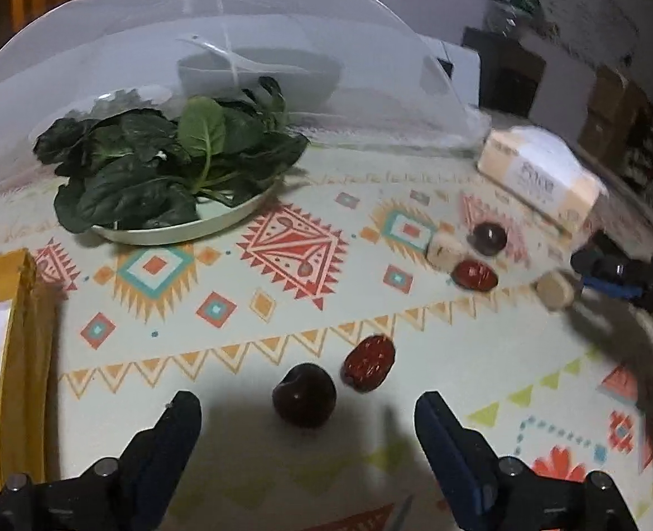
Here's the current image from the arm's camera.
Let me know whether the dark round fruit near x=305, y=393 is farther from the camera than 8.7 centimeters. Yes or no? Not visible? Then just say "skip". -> yes
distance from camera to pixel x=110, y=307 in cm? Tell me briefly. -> Judging by eye, pixel x=110, y=307 is 17.0 centimeters from the camera.
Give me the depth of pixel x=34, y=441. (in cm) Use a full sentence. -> Seen from the camera, pixel x=34, y=441 lies at a depth of 9.2 centimeters.
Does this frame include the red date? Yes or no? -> yes
